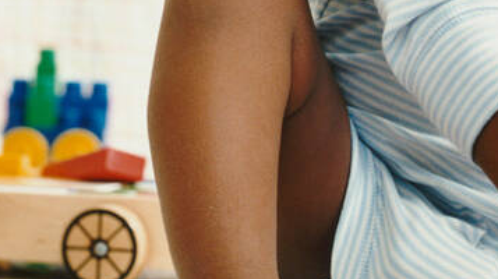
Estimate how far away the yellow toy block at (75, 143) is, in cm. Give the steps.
Edges: (48, 159), (102, 143)
True size ≈ 4.8 cm
Size in the image = √((102 - 48)² + (159 - 143)²) = 56 px
Focal length ≈ 1640 px
Depth = focal length × true size / size in the image = 1640 × 4.8 / 56 = 140.6 cm
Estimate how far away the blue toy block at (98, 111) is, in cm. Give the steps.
Edges: (103, 82), (98, 139)
True size ≈ 5.3 cm
Size in the image = √((103 - 98)² + (139 - 82)²) = 57 px
Depth = focal length × true size / size in the image = 1640 × 5.3 / 57 = 152.5 cm
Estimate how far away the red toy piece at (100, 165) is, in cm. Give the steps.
Edges: (44, 167), (144, 173)
True size ≈ 7.5 cm
Size in the image = √((144 - 44)² + (173 - 167)²) = 100 px
Depth = focal length × true size / size in the image = 1640 × 7.5 / 100 = 123.0 cm
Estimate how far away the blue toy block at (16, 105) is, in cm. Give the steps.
Edges: (19, 79), (13, 129)
True size ≈ 4.7 cm
Size in the image = √((19 - 13)² + (129 - 79)²) = 50 px
Depth = focal length × true size / size in the image = 1640 × 4.7 / 50 = 154.2 cm
